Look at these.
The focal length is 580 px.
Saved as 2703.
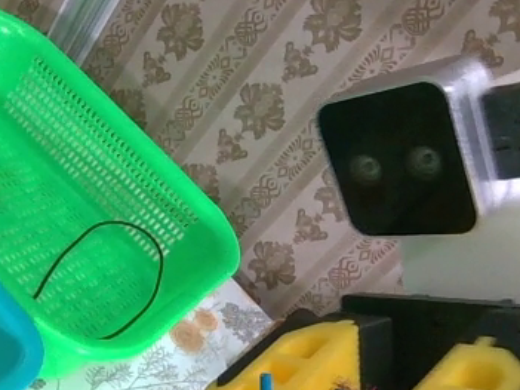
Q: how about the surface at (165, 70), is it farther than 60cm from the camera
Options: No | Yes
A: Yes
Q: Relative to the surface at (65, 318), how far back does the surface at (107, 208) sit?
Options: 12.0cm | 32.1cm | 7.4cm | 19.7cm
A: 12.0cm
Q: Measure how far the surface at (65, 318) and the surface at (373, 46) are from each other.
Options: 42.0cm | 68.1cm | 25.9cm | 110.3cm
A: 42.0cm
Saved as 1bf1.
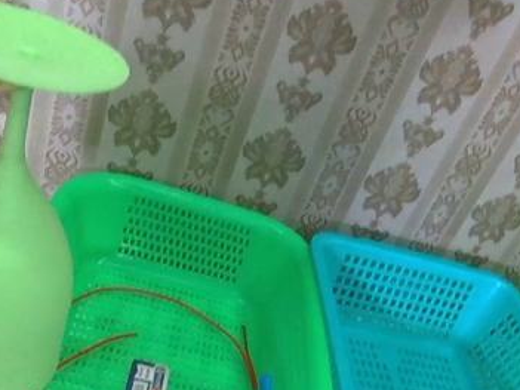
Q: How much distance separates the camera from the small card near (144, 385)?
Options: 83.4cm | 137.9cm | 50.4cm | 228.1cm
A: 50.4cm
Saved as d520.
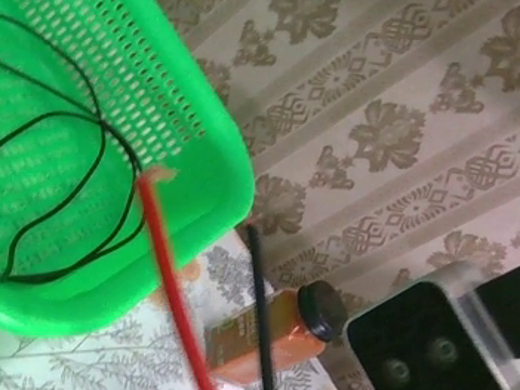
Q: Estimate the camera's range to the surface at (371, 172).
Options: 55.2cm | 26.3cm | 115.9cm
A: 55.2cm
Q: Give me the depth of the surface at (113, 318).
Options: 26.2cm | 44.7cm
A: 26.2cm
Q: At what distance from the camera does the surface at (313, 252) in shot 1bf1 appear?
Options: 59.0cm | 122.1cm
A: 59.0cm
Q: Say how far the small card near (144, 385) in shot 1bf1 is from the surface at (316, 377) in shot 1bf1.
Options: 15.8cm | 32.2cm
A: 15.8cm
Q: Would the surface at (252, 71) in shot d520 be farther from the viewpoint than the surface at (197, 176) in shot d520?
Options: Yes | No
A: Yes
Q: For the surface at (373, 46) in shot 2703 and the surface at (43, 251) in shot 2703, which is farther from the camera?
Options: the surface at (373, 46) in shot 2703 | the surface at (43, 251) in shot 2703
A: the surface at (373, 46) in shot 2703
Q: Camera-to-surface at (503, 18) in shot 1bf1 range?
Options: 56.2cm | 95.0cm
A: 56.2cm
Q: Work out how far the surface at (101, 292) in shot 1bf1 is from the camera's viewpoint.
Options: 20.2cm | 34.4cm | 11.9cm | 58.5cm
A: 58.5cm
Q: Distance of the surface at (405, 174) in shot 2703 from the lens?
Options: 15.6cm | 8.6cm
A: 15.6cm
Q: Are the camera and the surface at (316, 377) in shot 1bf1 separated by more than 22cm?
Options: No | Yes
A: Yes
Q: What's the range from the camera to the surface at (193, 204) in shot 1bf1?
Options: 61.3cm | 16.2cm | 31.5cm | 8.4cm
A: 61.3cm
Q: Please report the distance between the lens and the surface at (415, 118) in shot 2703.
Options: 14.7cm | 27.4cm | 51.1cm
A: 14.7cm
